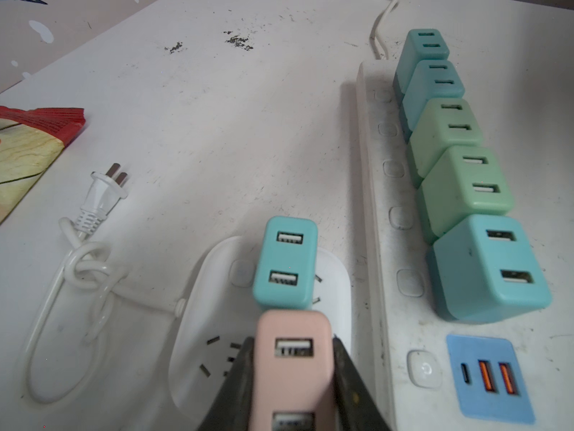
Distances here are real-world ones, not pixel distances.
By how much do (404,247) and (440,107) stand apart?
0.087 meters

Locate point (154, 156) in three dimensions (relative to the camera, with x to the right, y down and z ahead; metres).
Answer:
(-0.135, -0.057, 0.250)

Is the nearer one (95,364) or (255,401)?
(255,401)

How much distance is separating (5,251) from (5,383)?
0.332 ft

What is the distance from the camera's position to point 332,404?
0.237ft

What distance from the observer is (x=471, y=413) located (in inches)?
4.56

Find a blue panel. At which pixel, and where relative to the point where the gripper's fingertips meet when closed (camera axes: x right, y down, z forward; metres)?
[485,376], offset (0.101, 0.028, 0.028)

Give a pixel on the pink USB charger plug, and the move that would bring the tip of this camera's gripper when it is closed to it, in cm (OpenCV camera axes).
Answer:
(293,358), offset (0.1, -0.8, -1.9)

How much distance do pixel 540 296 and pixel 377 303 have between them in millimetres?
73

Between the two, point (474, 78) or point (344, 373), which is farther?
point (474, 78)

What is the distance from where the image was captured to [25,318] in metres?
0.181

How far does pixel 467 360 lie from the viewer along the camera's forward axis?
12.6 centimetres

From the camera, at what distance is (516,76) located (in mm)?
279

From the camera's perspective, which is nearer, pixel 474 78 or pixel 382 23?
pixel 474 78

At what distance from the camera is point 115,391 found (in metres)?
0.156

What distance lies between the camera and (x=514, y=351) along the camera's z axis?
0.126m

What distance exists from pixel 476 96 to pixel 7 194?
47.7 centimetres

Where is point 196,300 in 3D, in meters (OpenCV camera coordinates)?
(-0.056, 0.049, 0.151)

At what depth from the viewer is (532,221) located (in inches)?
7.56
